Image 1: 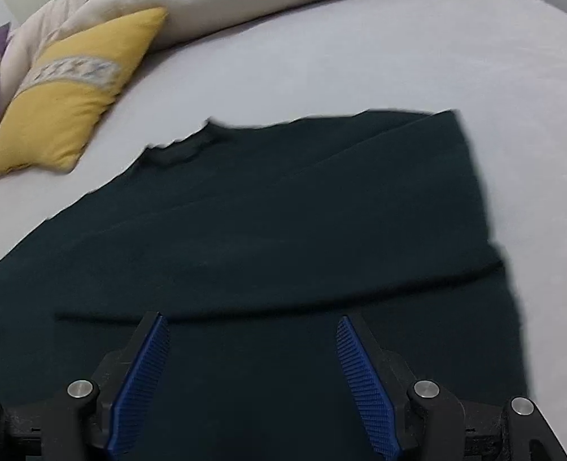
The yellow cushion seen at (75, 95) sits 51.0 cm from the camera.
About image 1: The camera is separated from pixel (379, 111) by 30.8 cm.
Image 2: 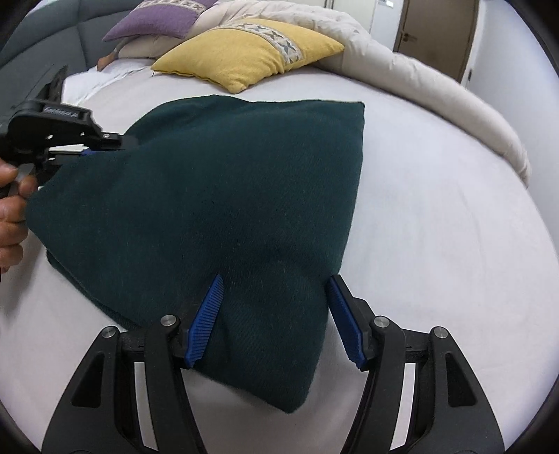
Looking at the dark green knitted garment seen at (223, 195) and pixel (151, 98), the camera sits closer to the dark green knitted garment seen at (223, 195).
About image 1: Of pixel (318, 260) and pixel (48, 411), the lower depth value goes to pixel (48, 411).
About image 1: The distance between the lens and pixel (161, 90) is 54.9 cm.
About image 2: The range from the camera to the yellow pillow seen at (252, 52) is 40.1 cm.
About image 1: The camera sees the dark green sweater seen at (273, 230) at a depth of 24.7 cm.
